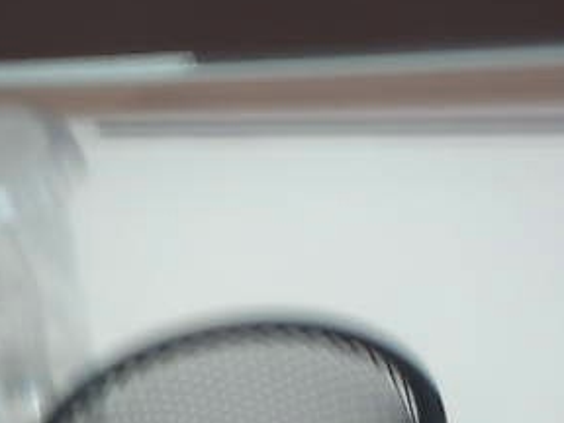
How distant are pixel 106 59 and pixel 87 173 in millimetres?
238

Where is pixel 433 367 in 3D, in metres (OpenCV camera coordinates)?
(0.062, 0.063, 0.363)

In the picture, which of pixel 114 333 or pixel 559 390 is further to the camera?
pixel 114 333

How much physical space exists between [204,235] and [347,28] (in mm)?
295

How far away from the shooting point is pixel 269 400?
0.729 feet

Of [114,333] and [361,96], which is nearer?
[114,333]

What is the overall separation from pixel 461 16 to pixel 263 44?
6.55 inches

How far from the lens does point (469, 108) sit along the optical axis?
0.635 metres

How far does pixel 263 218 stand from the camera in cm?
52.0

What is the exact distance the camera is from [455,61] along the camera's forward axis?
740mm

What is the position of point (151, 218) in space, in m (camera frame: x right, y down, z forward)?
(-0.080, 0.004, 0.543)

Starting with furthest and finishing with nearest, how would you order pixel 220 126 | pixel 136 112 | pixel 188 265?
pixel 136 112 → pixel 220 126 → pixel 188 265

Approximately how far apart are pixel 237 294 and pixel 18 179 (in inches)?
9.61

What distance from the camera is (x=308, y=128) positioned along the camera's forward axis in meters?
0.651

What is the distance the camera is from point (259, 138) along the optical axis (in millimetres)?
649

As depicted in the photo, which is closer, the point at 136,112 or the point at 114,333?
the point at 114,333

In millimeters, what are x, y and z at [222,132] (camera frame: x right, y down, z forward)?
(-45, -59, 670)

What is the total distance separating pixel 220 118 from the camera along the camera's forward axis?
701 millimetres

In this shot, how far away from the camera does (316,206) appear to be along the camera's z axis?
52.3 cm

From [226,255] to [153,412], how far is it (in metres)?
0.265

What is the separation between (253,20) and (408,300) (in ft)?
1.350

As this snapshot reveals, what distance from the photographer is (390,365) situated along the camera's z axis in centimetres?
20.2

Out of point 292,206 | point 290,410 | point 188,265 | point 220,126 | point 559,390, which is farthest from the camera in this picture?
point 220,126
